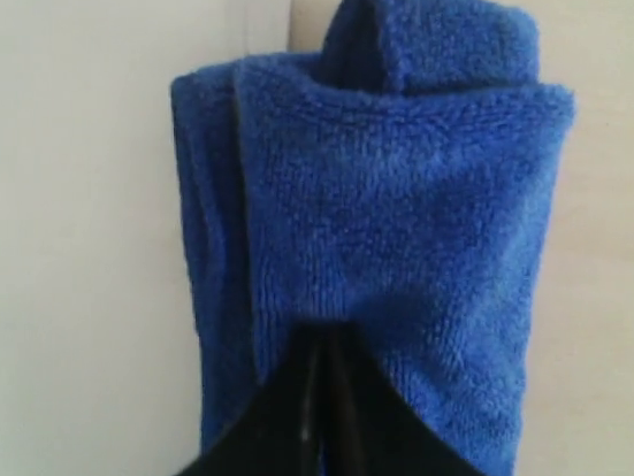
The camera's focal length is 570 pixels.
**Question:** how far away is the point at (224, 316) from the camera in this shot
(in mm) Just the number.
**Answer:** 120

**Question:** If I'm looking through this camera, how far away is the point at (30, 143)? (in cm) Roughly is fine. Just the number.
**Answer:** 14

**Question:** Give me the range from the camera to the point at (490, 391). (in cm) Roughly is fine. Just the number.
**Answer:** 12

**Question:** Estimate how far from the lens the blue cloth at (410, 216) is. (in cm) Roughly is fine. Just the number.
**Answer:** 11

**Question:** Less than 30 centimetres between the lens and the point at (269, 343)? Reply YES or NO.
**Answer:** YES

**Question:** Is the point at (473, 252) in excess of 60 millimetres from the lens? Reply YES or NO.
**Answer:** YES

